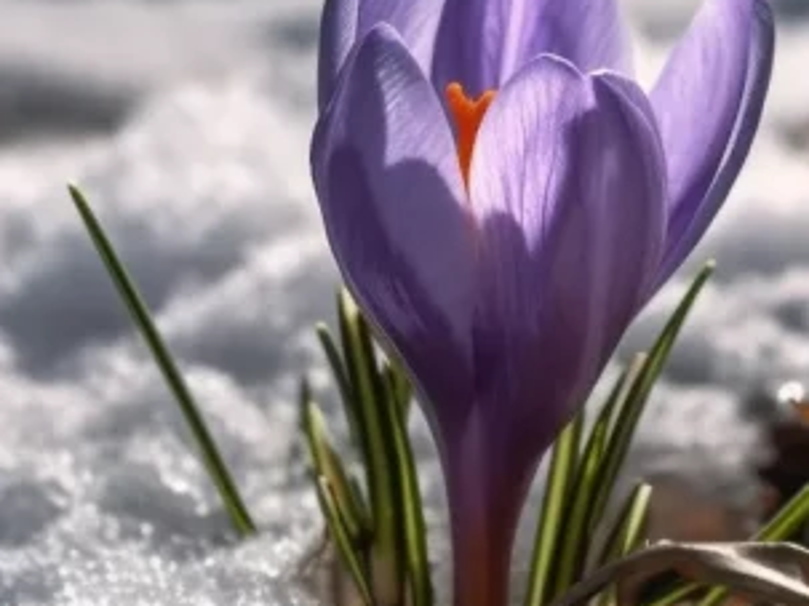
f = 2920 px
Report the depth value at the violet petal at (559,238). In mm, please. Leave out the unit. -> 303
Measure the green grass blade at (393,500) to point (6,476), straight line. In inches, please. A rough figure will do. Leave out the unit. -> 3
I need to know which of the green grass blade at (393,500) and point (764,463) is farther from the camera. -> point (764,463)
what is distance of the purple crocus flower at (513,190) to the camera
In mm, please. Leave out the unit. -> 303
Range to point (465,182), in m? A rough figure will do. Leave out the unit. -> 0.31
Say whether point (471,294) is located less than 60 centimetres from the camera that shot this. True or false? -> True
